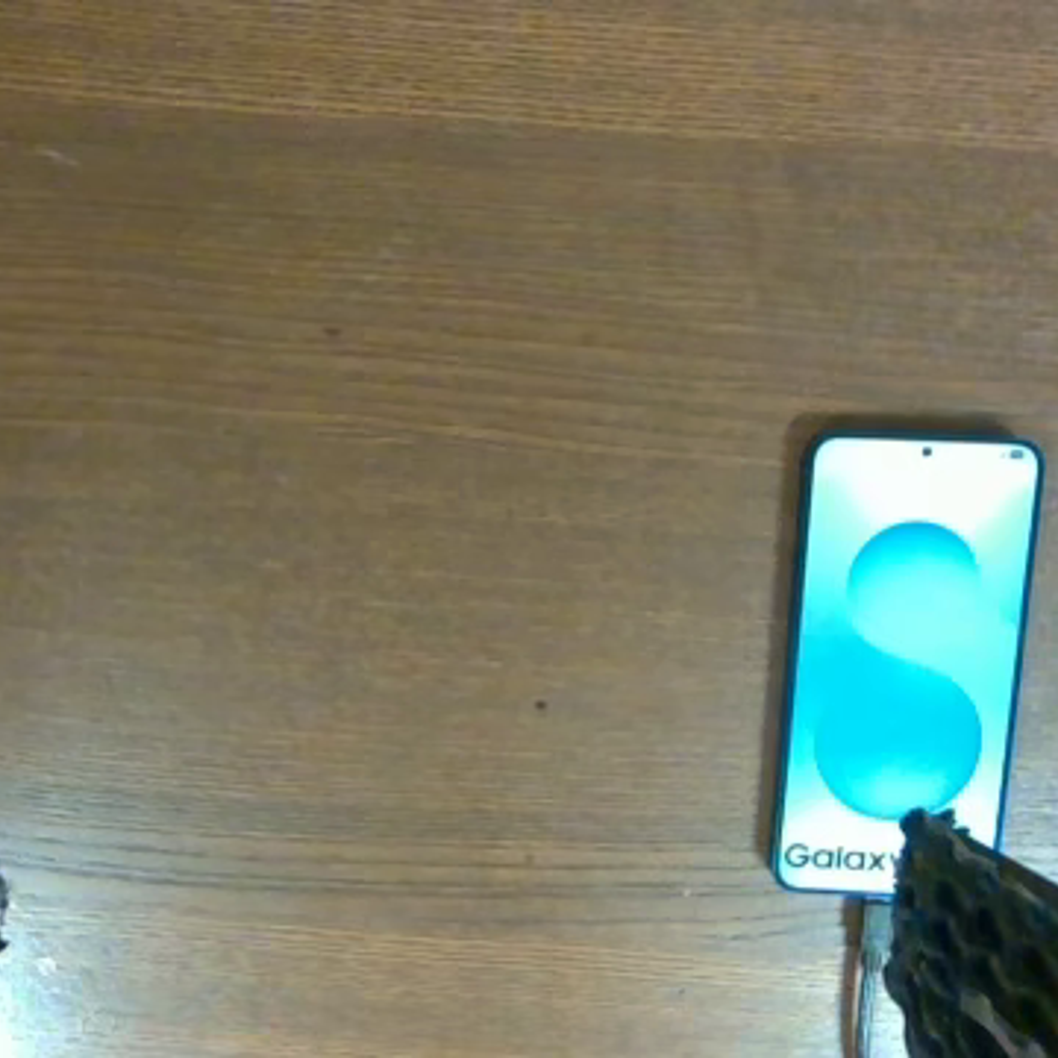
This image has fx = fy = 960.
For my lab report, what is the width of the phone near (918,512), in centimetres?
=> 7.6 cm
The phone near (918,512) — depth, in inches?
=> 12.3 in
